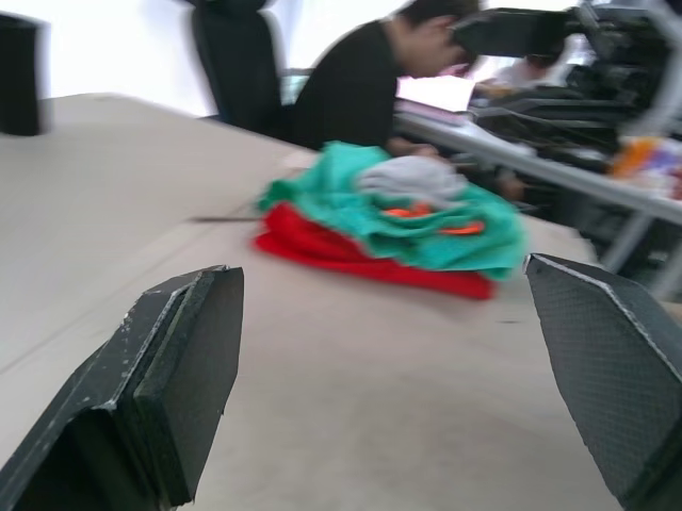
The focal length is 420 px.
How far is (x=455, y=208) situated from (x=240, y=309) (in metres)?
0.33

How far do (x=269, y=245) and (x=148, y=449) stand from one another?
32.3 cm

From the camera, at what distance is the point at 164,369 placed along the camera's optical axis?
0.06 m

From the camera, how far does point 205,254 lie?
34.9 cm

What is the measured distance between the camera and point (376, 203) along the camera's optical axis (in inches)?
16.05

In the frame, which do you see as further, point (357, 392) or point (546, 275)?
point (357, 392)

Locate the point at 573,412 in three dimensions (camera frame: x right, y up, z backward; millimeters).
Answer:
(45, -31, -80)

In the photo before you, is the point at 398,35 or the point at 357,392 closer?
the point at 357,392

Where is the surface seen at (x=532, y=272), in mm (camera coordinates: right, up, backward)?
(46, -4, -100)

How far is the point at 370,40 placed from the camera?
1.08m

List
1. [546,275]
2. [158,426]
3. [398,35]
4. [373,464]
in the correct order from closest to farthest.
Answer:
[158,426] → [546,275] → [373,464] → [398,35]

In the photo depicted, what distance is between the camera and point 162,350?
0.06 meters

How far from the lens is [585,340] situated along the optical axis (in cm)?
7.7

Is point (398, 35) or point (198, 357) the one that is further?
point (398, 35)

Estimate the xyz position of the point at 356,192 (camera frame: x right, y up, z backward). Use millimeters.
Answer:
(15, 63, -431)

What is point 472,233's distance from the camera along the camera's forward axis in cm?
37.6

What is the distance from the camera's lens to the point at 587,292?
0.08 m

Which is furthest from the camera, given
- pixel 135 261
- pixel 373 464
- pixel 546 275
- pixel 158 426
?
pixel 135 261

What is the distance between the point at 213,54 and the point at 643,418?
995mm

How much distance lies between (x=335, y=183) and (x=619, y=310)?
15.77 inches

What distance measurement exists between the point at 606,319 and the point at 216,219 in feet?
1.24

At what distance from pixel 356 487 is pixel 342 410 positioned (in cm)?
4.5

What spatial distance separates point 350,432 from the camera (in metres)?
0.22
